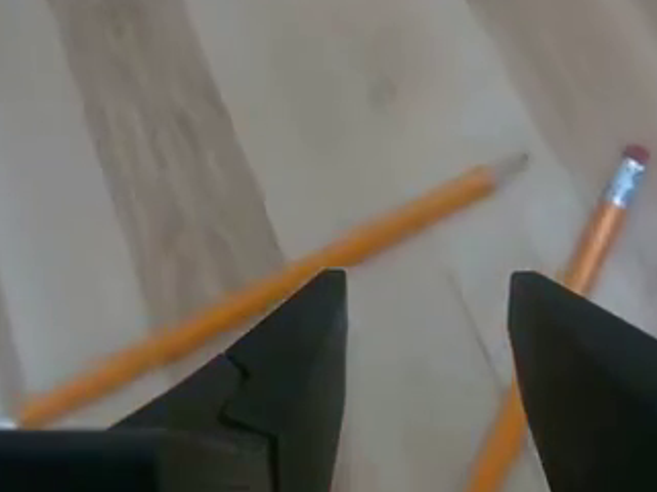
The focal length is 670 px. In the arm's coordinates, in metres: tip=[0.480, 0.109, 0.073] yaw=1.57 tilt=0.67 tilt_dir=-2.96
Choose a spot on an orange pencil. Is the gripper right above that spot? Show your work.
Orange pencil: at (379, 234)
Going straight down, the gripper lands at: (451, 334)
Offset right in the image ≈ -0.020 m
Offset up in the image ≈ 0.029 m
Image right, in the arm's axes = (cos(yaw), sin(yaw)) = (cos(1.57), sin(1.57)) = (0.001, 1.000)
Image up, in the arm's axes = (-sin(yaw), cos(yaw)) = (-1.000, 0.001)
Move = offset right × image right + offset up × image up = -0.020 × (0.001, 1.000) + 0.029 × (-1.000, 0.001) = (-0.029, -0.020) m
Goal = tip + move = (0.480, 0.109) + (-0.029, -0.020) = (0.451, 0.089) m
Length of the move = √((-0.029)² + (-0.020)²) = 0.035 m
Lined up (within 0.02 m)? 0.035 ≥ 0.02, so no
